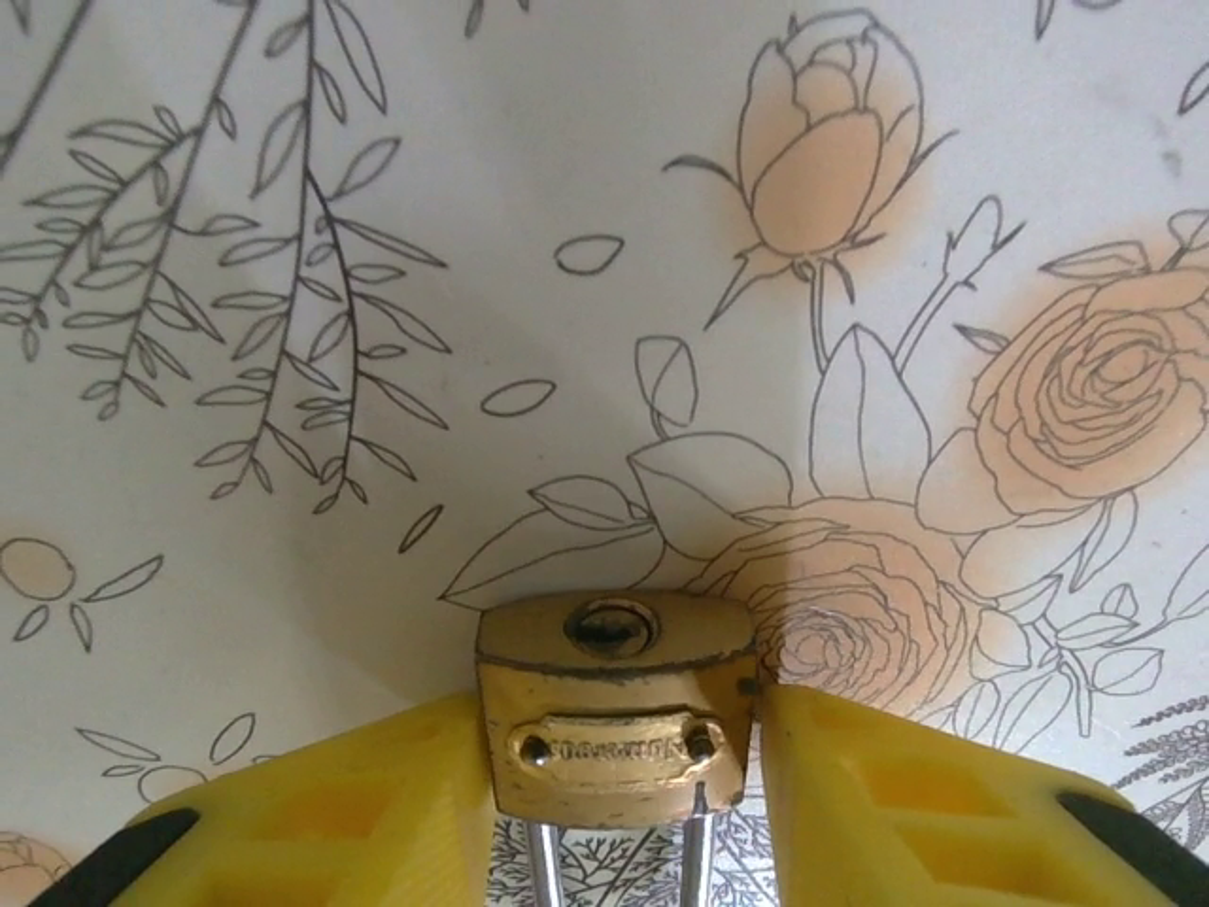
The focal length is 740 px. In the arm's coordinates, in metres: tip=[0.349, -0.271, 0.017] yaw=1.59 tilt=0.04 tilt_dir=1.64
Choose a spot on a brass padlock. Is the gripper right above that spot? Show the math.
Brass padlock: at (618, 694)
Going straight down, the gripper lands at: (625, 724)
Gap right in the picture: about -0.001 m
Gap up in the picture: about 0.016 m
Picture right, in the arm's axes = (cos(yaw), sin(yaw)) = (cos(1.59), sin(1.59)) = (-0.019, 1.000)
Picture up, in the arm's axes = (-sin(yaw), cos(yaw)) = (-1.000, -0.019)
Move = gap right * picture right + gap up * picture up = -0.001 * (-0.019, 1.000) + 0.016 * (-1.000, -0.019) = (-0.016, -0.001) m
Goal = tip + move = (0.349, -0.271) + (-0.016, -0.001) = (0.333, -0.272) m
Length of the move = sqrt((-0.016)^2 + (-0.001)^2) = 0.016 m
Lined up (within 0.02 m)? 0.016 < 0.02, so yes
